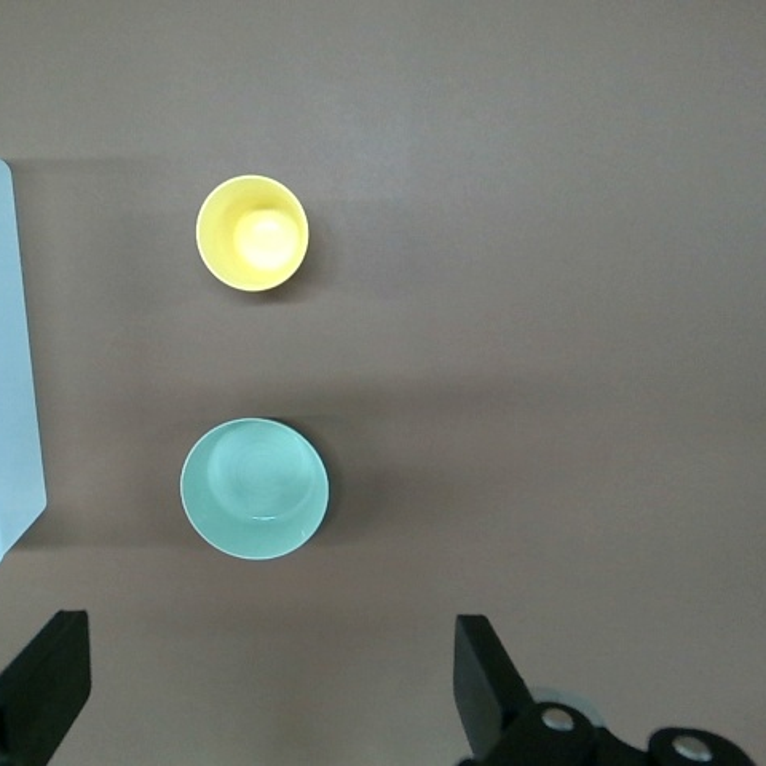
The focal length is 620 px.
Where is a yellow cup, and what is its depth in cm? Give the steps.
Pixel: (251, 222)
Endpoints: (252, 176), (252, 291)
Span in the image = 291 - 176 = 115 px
Real span ≈ 8.7 cm
Depth = focal length · real span / span in the image = 620 · 8.7 / 115 = 46.9 cm
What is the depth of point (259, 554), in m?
0.521
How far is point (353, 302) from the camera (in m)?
0.509
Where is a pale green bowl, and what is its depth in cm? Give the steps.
Pixel: (254, 477)
Endpoints: (181, 489), (327, 489)
Span in the image = 327 - 181 = 146 px
Real span ≈ 12.3 cm
Depth = focal length · real span / span in the image = 620 · 12.3 / 146 = 52.2 cm
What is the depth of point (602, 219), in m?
0.486
